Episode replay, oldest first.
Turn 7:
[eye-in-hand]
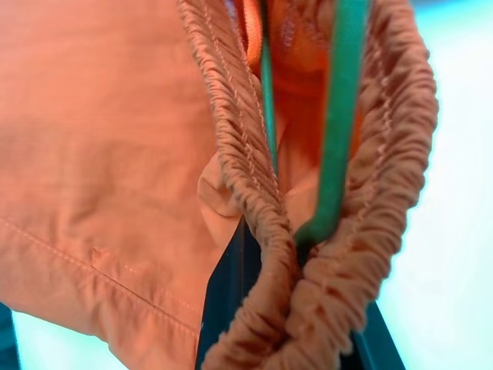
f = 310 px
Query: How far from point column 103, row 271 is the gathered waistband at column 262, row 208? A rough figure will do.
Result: Around 11 centimetres.
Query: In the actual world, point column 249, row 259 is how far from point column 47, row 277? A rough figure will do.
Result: Around 13 centimetres.
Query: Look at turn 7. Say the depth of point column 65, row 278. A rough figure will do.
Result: Around 14 centimetres.
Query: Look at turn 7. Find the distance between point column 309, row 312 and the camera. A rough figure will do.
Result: Around 6 centimetres.
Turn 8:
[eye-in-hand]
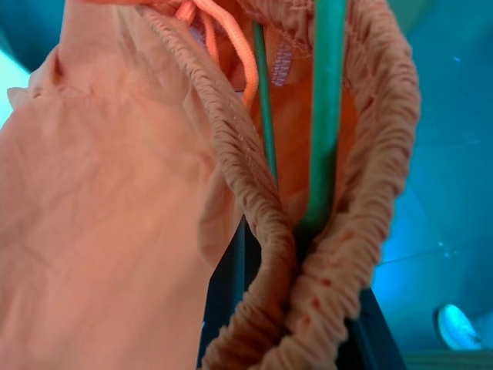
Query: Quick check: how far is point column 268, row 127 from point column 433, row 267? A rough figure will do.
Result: Around 105 centimetres.
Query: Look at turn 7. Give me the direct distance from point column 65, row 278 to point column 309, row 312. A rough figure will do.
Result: Around 13 centimetres.
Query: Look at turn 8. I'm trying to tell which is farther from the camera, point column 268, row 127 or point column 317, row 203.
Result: Point column 268, row 127.
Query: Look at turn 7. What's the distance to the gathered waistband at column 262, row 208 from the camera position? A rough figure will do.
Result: Around 7 centimetres.
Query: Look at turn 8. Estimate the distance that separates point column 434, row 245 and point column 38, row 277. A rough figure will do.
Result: Around 107 centimetres.
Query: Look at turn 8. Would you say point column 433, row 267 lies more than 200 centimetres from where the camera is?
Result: No.
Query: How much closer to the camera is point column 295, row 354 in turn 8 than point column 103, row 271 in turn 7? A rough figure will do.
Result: 8 centimetres.
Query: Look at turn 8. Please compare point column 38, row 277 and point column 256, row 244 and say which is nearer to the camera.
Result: Point column 256, row 244.
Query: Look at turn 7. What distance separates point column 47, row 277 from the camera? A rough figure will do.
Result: Around 15 centimetres.
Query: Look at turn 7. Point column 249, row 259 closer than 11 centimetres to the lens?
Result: Yes.
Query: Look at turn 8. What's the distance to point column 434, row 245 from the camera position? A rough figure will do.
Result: Around 95 centimetres.
